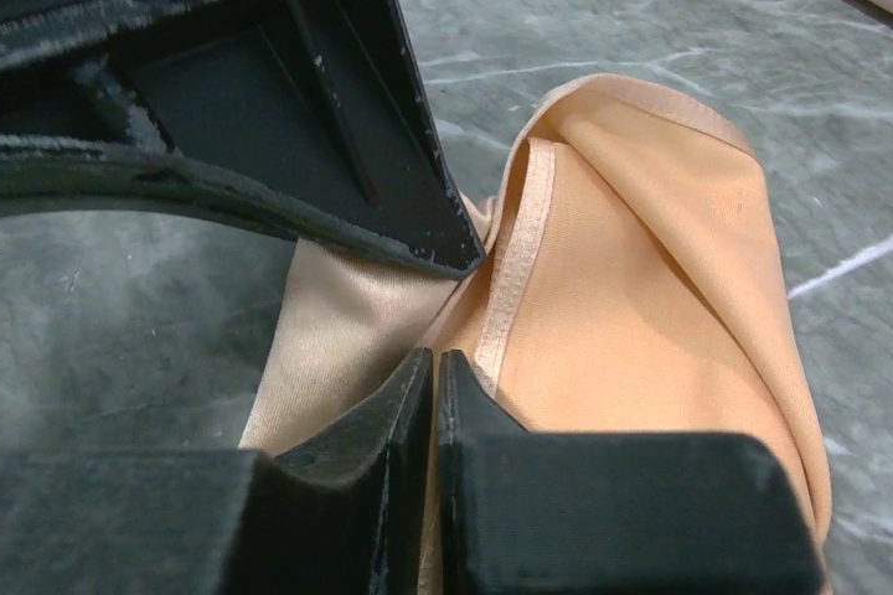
(1) How far forward along the tool axis does the cloth at pixel (618, 322) sit relative to the gripper's fingertips?
Solution: Roughly 1.3 centimeters
(2) What's the horizontal offset of the cloth at pixel (618, 322) from the tool tip in this view?
Solution: Right 5.2 centimeters
